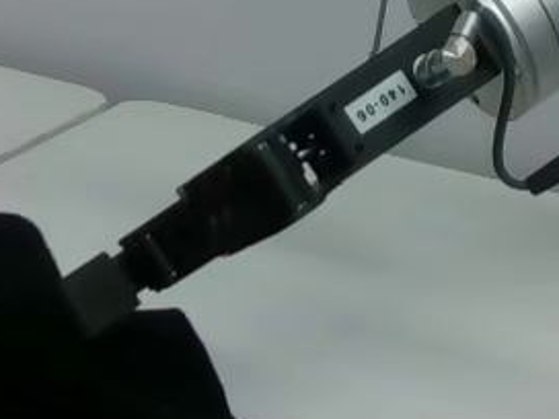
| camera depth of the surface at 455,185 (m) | 0.76 |
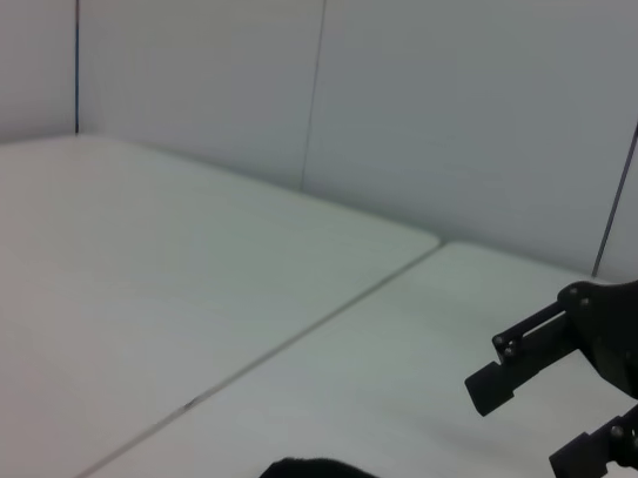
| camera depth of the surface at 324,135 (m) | 0.92 |
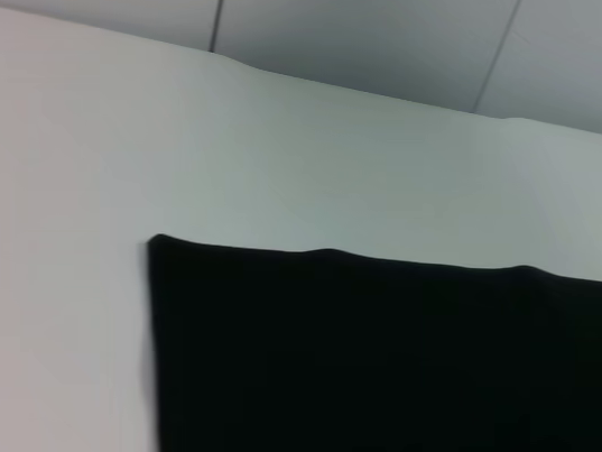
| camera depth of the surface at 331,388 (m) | 0.34 |
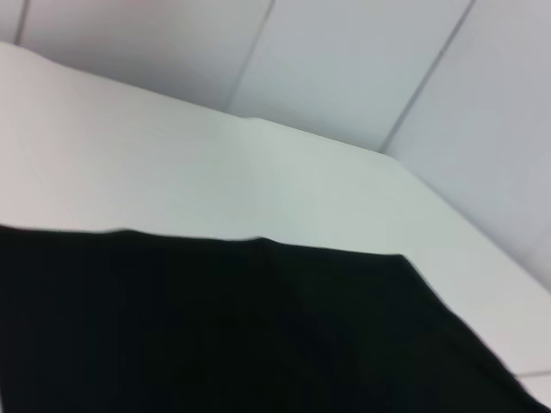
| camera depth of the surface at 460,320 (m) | 0.64 |
